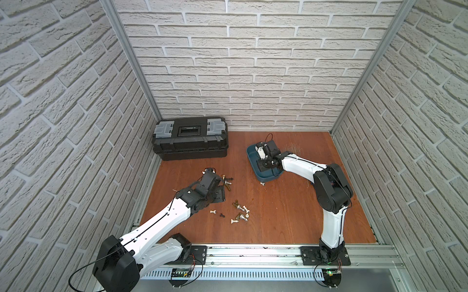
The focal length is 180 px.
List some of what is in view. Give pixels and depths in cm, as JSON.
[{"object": "bronze rook piece", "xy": [237, 217], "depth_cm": 85.0}, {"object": "black toolbox grey latches", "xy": [198, 137], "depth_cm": 95.5}]
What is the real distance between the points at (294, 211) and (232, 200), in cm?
31.7
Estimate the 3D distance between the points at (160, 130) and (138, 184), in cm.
31.9
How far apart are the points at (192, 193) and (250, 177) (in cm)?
47.4
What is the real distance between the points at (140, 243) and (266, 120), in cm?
98.6
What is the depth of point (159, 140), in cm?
94.1
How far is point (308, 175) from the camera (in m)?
0.596
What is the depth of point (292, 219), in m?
0.863
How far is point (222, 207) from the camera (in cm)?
89.5
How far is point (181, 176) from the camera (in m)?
1.006
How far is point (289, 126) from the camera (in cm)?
125.4
